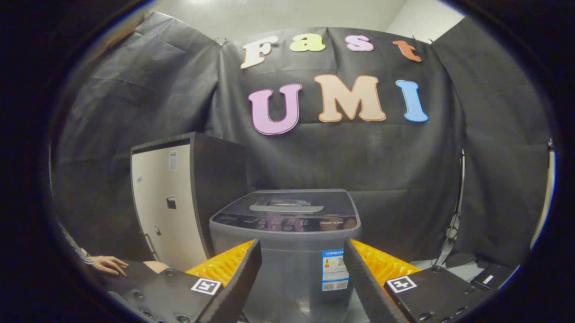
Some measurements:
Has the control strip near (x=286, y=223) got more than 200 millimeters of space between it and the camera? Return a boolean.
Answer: true
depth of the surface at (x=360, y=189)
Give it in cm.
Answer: It's about 73.8 centimeters away.
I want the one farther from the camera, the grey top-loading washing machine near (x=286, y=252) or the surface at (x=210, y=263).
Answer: I'd go with the grey top-loading washing machine near (x=286, y=252).
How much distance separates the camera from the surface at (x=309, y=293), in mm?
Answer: About 297 millimeters.
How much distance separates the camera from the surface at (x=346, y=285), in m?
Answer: That's 0.288 meters.
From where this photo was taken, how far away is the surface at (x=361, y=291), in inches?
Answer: Looks like 2.9 inches.
